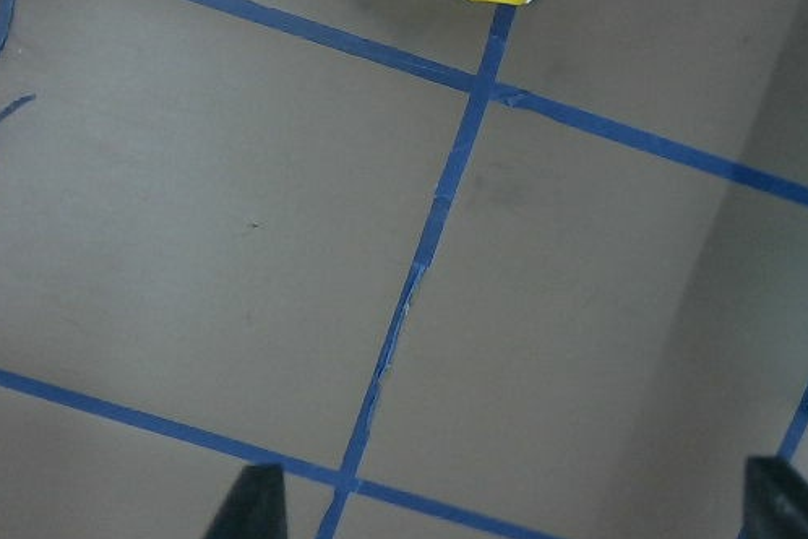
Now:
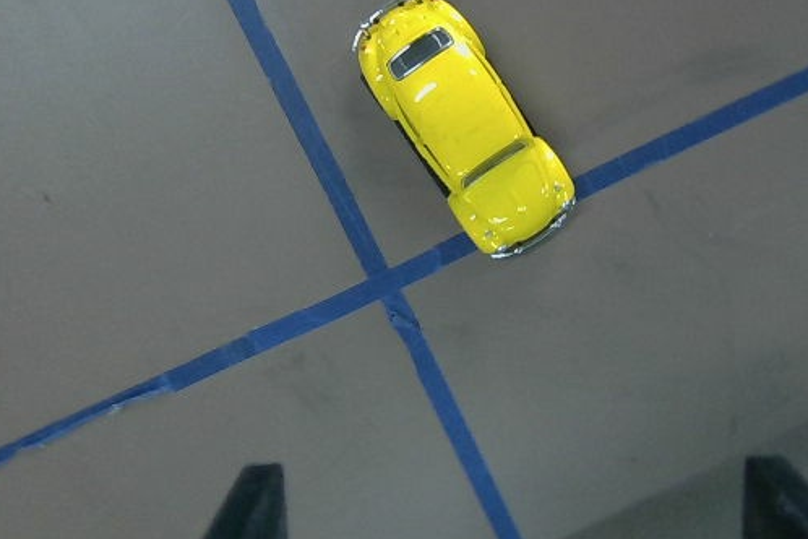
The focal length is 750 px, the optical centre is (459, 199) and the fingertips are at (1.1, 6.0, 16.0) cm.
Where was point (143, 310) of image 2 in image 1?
[365, 237]
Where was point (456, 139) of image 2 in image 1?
out of view
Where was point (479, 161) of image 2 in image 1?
out of view
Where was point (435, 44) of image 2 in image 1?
out of view
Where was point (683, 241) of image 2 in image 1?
out of view
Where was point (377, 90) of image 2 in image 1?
out of view
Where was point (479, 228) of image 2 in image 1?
out of view
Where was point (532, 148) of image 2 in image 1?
out of view
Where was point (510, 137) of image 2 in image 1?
out of view
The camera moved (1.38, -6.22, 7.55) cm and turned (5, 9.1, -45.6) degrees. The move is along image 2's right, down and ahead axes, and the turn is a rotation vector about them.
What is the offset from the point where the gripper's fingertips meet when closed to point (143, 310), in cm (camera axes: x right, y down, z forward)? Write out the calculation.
Same point in image 1: (365, 237)
Lens distortion: small
Without the rotation = (365, 237) rotated by (-5, -9.1, 45.6) degrees = (228, 171)
Disparity in y = 171 - 310 = -139 px
Pixels from centre = 171 - 199 = -28 px
Depth = (focal length * move down - pixels from centre * move ahead) / disparity = (750 * (-6.22) - (-28) * 7.55) / (-139) = (-4665 - (-211.4)) / (-139) = -4453.6 / (-139) = 32.0 cm
Right of the camera = (x - centre x) * depth / focal length = (143 - 459) * 32.0 / 750 = -13.5 cm
Down from the camera = (y - centre y) * depth / focal length = (310 - 199) * 32.0 / 750 = 4.7 cm
Offset = (right, down, depth) - fingertips = (-13.5, 4.7, 32.0) - (1.1, 6.0, 16.0) = (-14.6, -1.3, 16.0) cm
Is that point where the fingertips would close? no
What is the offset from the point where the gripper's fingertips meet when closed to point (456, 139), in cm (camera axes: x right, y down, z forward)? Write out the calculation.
Same point in image 1: out of view, so can't triangulate
Depth by eye ≈ 28.3 cm
Right of the camera = (x - centre x) * depth / focal length = (456 - 459) * 28.3 / 750 = -0.1 cm
Down from the camera = (y - centre y) * depth / focal length = (139 - 199) * 28.3 / 750 = -2.3 cm
Offset = (right, down, depth) - fingertips = (-0.1, -2.3, 28.3) - (1.1, 6.0, 16.0) = (-1.2, -8.3, 12.3) cm
Is that point where the fingertips would close? no
